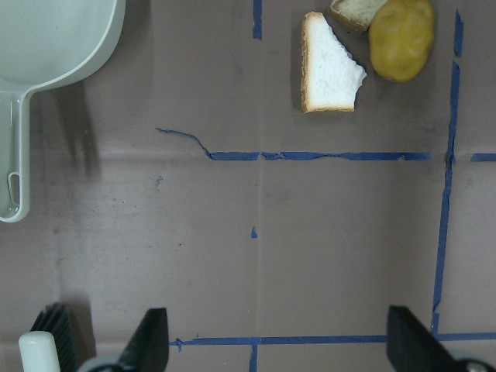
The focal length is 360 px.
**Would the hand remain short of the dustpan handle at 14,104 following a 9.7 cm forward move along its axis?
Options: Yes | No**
Yes

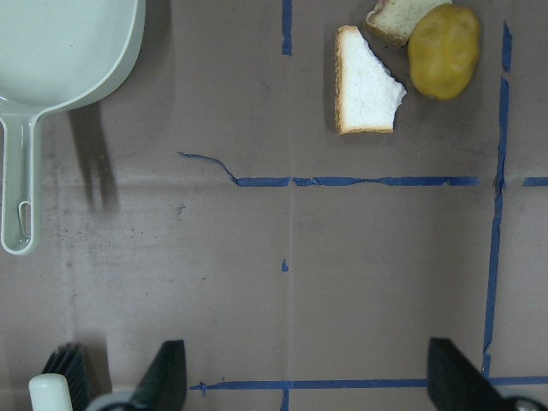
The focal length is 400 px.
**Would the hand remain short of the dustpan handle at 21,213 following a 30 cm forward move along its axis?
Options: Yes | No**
No

